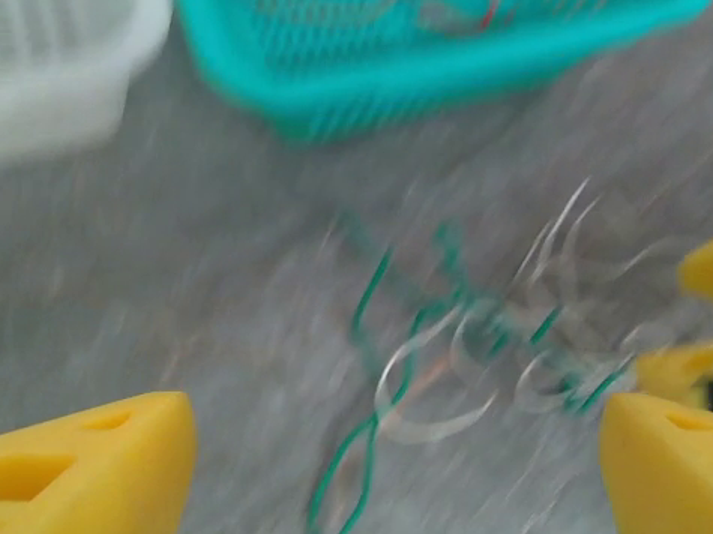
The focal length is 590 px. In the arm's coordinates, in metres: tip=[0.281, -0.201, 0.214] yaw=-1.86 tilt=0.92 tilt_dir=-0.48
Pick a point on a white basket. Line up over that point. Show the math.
White basket: pixel (44, 6)
Going straight down, the gripper lands at: (302, 462)
Error right in the picture ≈ -0.162 m
Error up in the picture ≈ 0.238 m
Picture right, in the arm's axes = (cos(yaw), sin(yaw)) = (cos(-1.86), sin(-1.86)) = (-0.285, -0.958)
Picture up, in the arm's axes = (-sin(yaw), cos(yaw)) = (0.958, -0.285)
Move = error right × picture right + error up × picture up = -0.162 × (-0.285, -0.958) + 0.238 × (0.958, -0.285) = (0.274, 0.087) m
Goal = tip + move = (0.281, -0.201) + (0.274, 0.087) = (0.555, -0.114) m
Length of the move = √(0.274² + 0.087²) = 0.287 m
Lined up before moving (within 0.02 m)? 0.287 ≥ 0.02, so no
